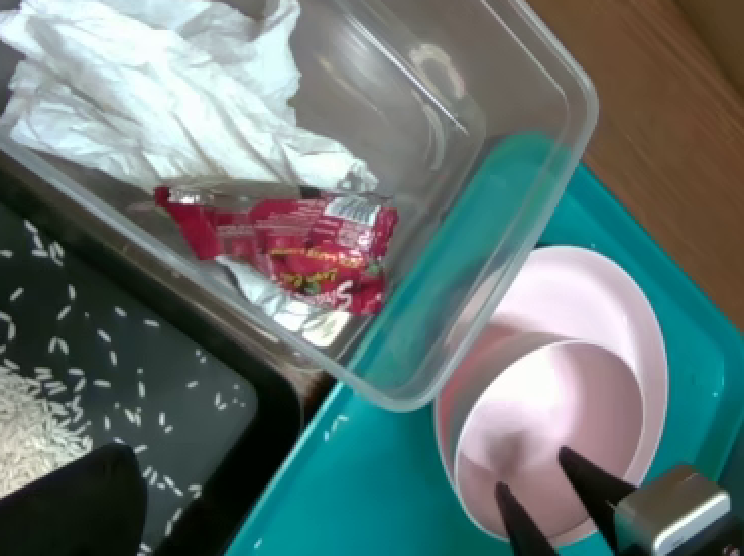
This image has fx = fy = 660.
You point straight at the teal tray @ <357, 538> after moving 5.7 centimeters left and 22.7 centimeters down.
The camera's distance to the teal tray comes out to 35.8 centimeters.
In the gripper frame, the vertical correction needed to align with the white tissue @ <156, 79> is 1.7 centimeters up.
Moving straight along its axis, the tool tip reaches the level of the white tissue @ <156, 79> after 20.3 centimeters.
